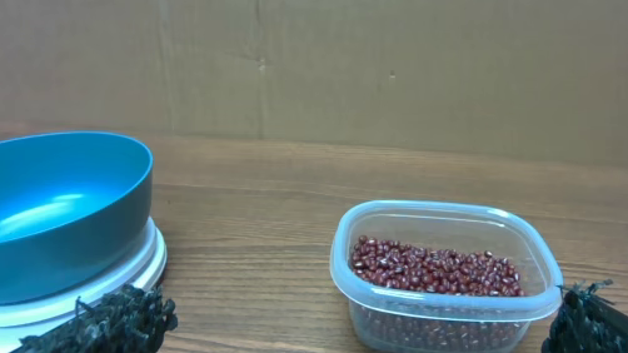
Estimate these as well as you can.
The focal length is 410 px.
Distance from the fingertips to the teal bowl near (58, 185): 15 inches.
